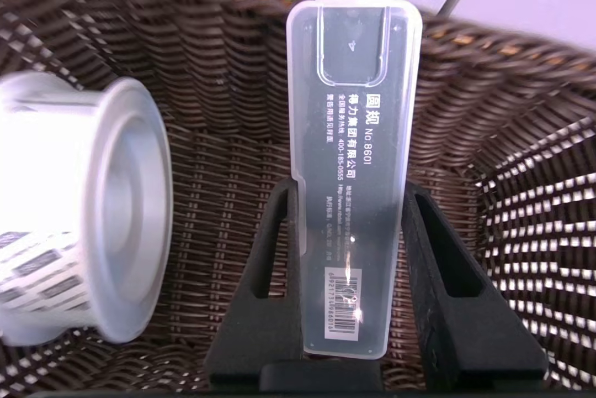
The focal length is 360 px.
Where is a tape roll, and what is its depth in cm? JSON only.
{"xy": [60, 221], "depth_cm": 10.5}
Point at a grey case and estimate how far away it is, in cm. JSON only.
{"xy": [353, 166], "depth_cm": 13.2}
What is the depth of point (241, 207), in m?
0.21
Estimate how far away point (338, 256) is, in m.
0.15
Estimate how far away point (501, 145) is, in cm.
20.7
